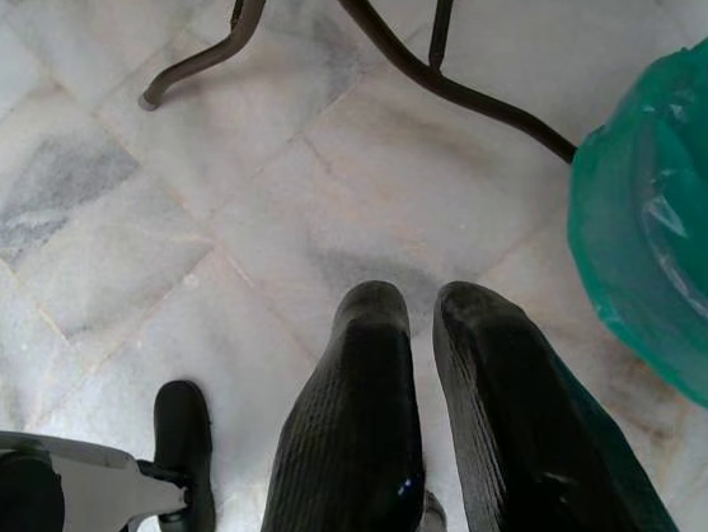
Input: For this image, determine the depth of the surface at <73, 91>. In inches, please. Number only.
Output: 31.8
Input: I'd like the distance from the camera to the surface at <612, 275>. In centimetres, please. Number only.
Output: 41.8
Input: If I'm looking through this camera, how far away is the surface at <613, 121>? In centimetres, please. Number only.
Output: 44.4
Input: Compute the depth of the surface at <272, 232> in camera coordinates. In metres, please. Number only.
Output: 0.701
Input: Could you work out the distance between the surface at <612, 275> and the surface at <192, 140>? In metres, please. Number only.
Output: 0.593
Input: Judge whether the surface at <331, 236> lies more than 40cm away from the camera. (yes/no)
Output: Yes.
